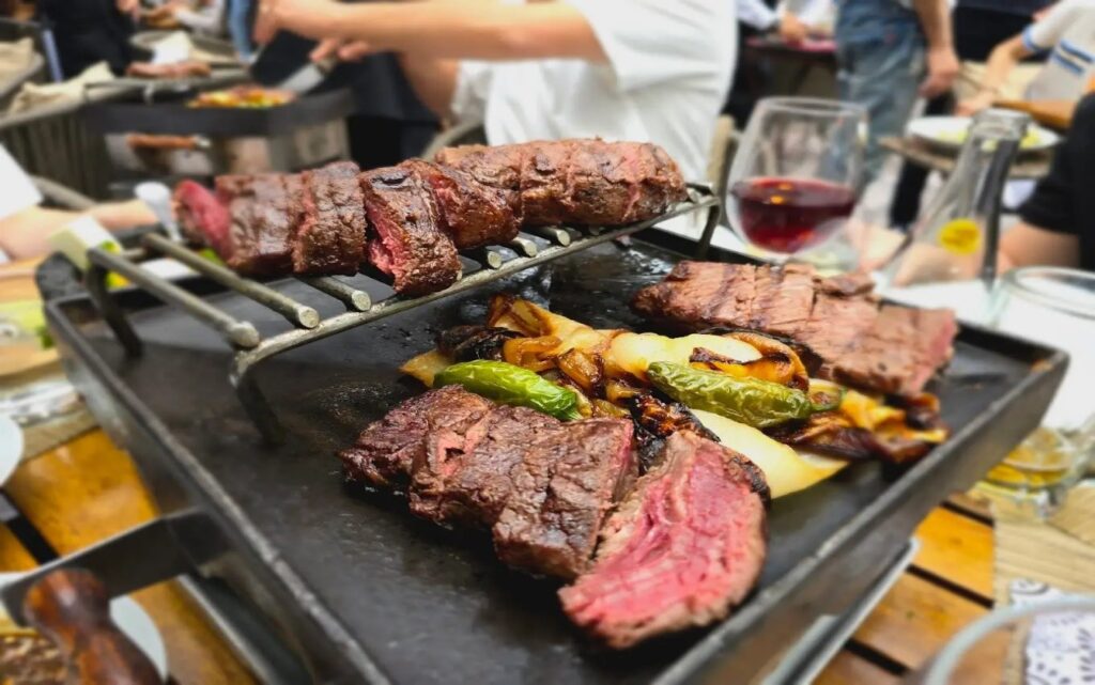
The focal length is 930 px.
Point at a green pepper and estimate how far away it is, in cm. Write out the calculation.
Position in the image: (731, 394)
Endpoints: (646, 374), (830, 407)
Apparent size = √((830 − 646)² + (407 − 374)²) = 187 px
True size ≈ 7.1 cm
Distance from the camera = focal length × true size / apparent size = 930 × 7.1 / 187 = 35.3 cm
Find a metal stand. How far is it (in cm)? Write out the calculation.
Position in the image: (335, 289)
Endpoints: (111, 328), (712, 232)
Apparent size = √((712 − 111)² + (328 − 232)²) = 609 px
True size ≈ 23.3 cm
Distance from the camera = focal length × true size / apparent size = 930 × 23.3 / 609 = 35.6 cm
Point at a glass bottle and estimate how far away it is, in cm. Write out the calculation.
Position in the image: (962, 211)
Endpoints: (919, 284), (1015, 111)
Apparent size = √((1015 − 919)² + (284 − 111)²) = 198 px
True size ≈ 12.5 cm
Distance from the camera = focal length × true size / apparent size = 930 × 12.5 / 198 = 58.7 cm
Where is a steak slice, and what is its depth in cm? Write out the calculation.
Position in the image: (676, 546)
Endpoints: (597, 636), (748, 461)
Apparent size = √((748 − 597)² + (636 − 461)²) = 231 px
True size ≈ 7.3 cm
Distance from the camera = focal length × true size / apparent size = 930 × 7.3 / 231 = 29.4 cm
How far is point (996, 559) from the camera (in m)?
0.434
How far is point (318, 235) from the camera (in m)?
0.358
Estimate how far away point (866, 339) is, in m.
0.383
